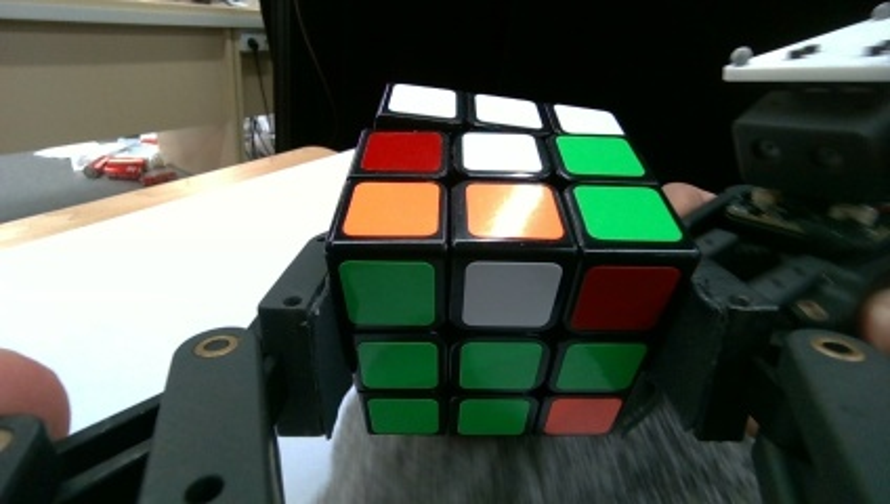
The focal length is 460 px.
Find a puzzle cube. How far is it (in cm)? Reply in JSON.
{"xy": [504, 274], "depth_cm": 8.0}
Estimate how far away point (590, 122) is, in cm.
11.6
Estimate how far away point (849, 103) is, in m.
0.140
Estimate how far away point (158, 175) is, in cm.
182.6
